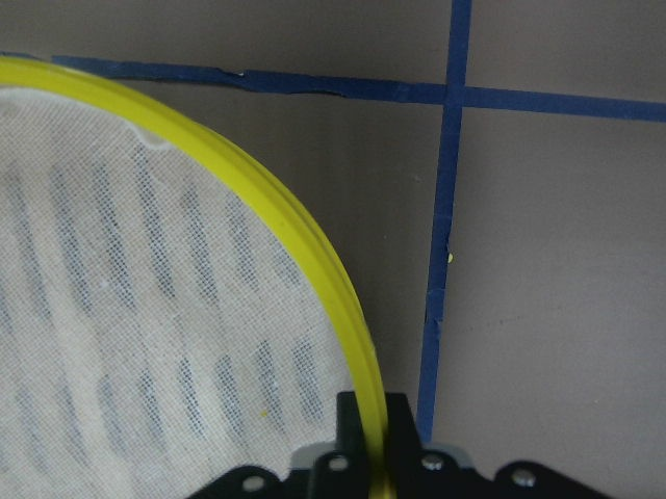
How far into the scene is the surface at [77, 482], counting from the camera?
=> 0.174 m.
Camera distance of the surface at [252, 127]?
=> 0.239 m.
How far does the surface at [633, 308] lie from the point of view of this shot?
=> 0.274 m.
